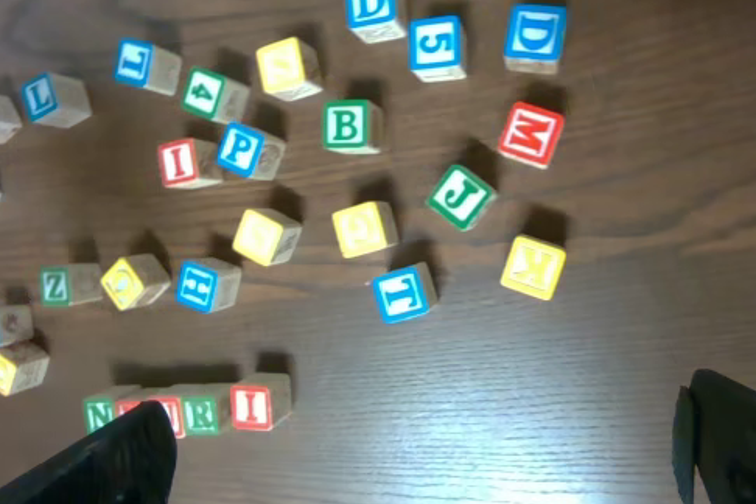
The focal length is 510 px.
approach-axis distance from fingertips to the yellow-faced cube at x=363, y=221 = 22.3 cm.
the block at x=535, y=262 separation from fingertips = 21.0 cm.
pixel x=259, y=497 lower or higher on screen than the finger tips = Lower.
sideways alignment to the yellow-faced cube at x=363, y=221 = Left 3.2 cm.
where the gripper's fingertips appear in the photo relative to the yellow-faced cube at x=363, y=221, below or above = Below.
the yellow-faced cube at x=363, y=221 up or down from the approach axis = Down.
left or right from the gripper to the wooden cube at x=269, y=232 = Left.
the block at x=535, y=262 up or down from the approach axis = Down.
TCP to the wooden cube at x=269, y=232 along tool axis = 23.6 cm.
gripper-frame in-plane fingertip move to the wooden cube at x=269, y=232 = Left 9.6 cm; down 6.2 cm.
